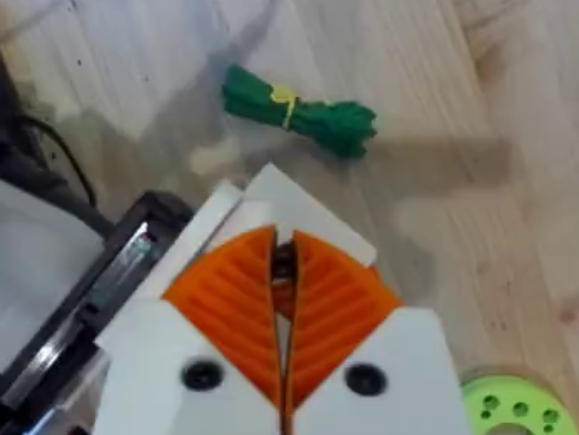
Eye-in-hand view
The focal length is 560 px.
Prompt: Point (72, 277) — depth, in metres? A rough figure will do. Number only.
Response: 0.18

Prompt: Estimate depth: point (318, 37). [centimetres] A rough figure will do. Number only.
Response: 36

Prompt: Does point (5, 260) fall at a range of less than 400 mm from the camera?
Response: yes

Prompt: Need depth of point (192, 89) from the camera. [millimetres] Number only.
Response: 374

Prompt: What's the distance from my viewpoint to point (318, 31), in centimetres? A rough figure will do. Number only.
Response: 36

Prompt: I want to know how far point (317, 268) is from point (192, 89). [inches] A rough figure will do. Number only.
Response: 10

